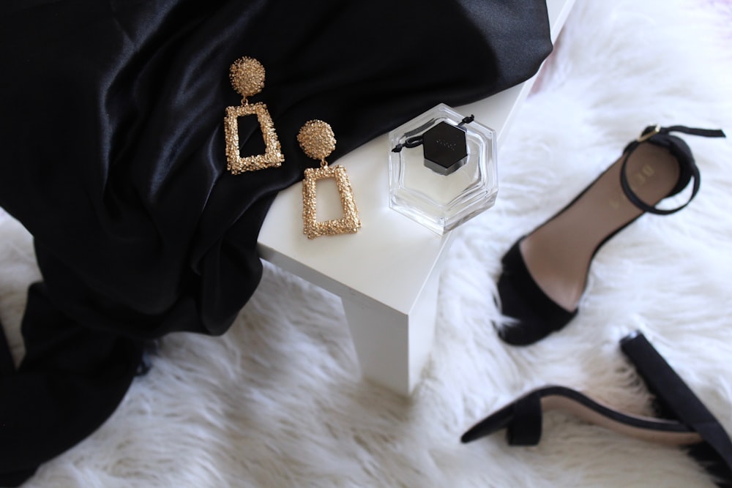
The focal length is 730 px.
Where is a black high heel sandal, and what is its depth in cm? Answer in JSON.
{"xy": [585, 231], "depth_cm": 59.2}
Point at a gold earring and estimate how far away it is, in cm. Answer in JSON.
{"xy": [249, 87], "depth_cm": 41.7}
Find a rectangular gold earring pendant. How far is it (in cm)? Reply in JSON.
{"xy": [345, 203], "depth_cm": 40.0}
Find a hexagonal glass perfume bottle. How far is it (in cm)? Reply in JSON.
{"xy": [441, 169], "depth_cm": 39.3}
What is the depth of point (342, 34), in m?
0.416
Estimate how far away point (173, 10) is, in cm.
41.1
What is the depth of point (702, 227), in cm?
59.1
